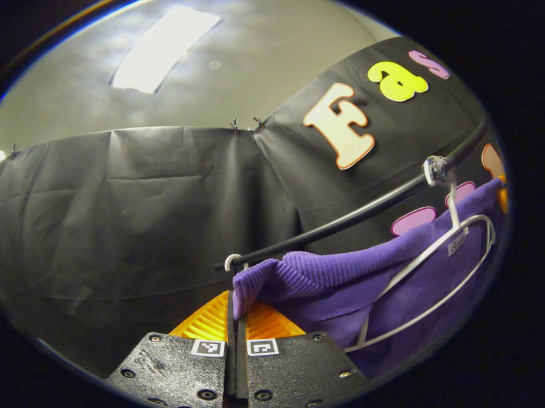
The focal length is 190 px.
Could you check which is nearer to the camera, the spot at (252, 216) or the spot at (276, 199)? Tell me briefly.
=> the spot at (252, 216)
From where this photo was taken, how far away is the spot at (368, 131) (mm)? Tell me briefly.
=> The spot at (368, 131) sits about 474 mm away.
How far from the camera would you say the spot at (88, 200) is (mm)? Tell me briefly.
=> That's 293 mm.
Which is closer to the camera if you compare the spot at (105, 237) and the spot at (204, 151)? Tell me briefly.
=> The spot at (105, 237) sits closer.
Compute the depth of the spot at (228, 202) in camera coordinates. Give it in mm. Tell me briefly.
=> About 543 mm from the camera.
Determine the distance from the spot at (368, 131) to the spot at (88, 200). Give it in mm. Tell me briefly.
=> Straight line: 848 mm.
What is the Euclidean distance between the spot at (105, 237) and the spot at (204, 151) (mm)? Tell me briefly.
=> Around 483 mm, point to point.
